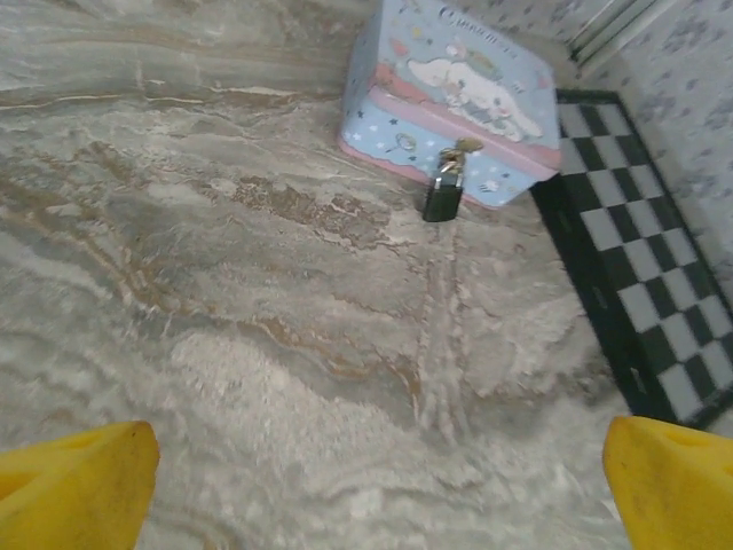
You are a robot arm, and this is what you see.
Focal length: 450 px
- how far to the pastel cartoon tin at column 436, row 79 from the fingertips
- The gap from the gripper tips to the pastel cartoon tin is around 303mm.
